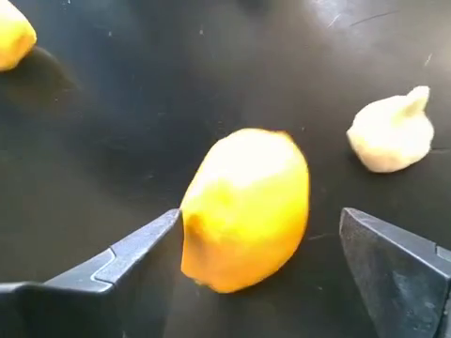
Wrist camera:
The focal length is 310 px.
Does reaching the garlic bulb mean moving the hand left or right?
right
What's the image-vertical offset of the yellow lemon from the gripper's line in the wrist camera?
up by 0.3 centimetres
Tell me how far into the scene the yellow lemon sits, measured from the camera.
approximately 10.9 centimetres
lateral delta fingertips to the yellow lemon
left by 0.7 centimetres
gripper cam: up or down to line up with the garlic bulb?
up
